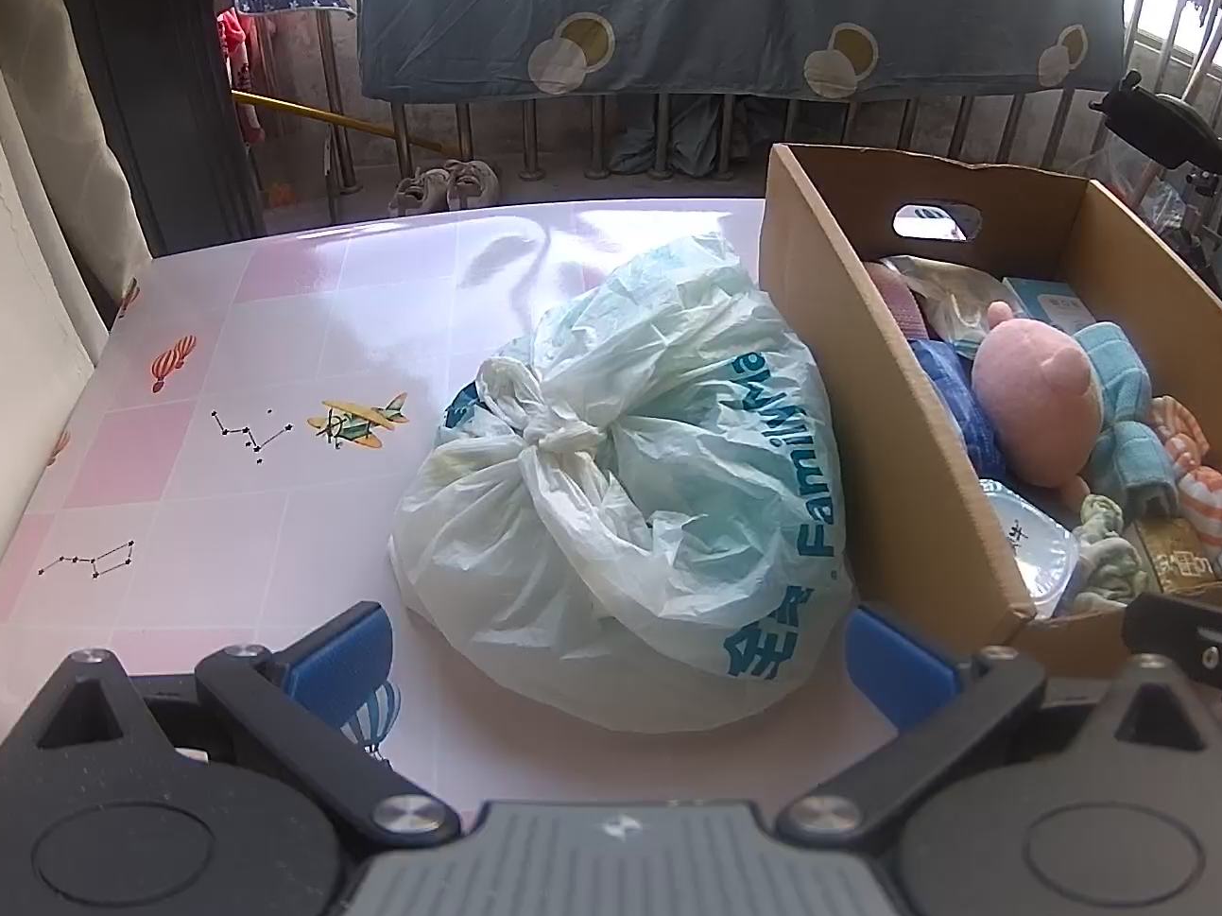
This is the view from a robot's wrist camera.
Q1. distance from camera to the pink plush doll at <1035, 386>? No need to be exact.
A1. 33 centimeters, roughly.

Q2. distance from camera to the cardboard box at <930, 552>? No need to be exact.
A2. 25 centimeters, roughly.

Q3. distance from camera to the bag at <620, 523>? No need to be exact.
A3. 27 centimeters, roughly.

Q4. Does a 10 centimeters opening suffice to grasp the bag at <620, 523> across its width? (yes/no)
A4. No.

